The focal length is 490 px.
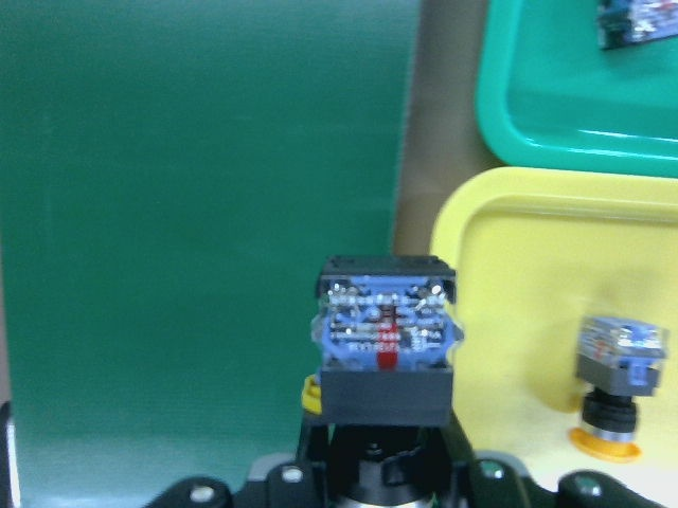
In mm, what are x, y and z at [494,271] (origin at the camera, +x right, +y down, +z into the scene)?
(84, 12, 276)

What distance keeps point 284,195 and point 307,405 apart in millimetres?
80

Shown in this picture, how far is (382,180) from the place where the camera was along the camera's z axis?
0.19 metres

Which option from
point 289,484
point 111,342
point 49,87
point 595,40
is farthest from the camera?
point 595,40

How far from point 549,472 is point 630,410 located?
0.242 feet

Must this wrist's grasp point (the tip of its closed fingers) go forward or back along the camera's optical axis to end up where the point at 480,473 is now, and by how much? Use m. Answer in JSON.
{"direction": "back", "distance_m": 0.048}

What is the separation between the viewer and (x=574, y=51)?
0.25 meters

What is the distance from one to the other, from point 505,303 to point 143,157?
205mm

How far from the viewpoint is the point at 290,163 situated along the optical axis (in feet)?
0.61

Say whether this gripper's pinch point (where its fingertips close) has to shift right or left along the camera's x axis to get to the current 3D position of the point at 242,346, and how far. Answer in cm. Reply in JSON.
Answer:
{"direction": "left", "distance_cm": 5.3}

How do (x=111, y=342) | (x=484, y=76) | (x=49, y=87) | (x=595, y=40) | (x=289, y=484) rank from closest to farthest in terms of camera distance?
(x=289, y=484) → (x=49, y=87) → (x=111, y=342) → (x=484, y=76) → (x=595, y=40)

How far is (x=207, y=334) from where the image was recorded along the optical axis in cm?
19.8

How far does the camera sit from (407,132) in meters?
0.26

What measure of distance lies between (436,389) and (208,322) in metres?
0.11

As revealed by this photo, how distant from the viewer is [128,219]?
184 mm

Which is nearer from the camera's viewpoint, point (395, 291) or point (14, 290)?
point (395, 291)

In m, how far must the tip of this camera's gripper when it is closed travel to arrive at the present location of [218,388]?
0.08

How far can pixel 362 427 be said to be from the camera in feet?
0.43

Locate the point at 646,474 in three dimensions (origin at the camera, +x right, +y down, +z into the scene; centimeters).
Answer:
(19.7, 14.6, 31.7)

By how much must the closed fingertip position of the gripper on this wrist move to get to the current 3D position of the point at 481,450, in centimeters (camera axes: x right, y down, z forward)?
(7.2, 6.2, 13.9)

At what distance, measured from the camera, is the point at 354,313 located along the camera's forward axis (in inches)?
4.99

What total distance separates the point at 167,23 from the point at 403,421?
15.2 centimetres

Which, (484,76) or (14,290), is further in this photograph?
(484,76)

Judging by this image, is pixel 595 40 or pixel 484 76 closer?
pixel 484 76

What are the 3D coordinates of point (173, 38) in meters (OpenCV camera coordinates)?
(-0.061, -0.075, 0.172)

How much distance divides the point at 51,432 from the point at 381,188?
0.17 meters

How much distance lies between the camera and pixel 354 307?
127 millimetres
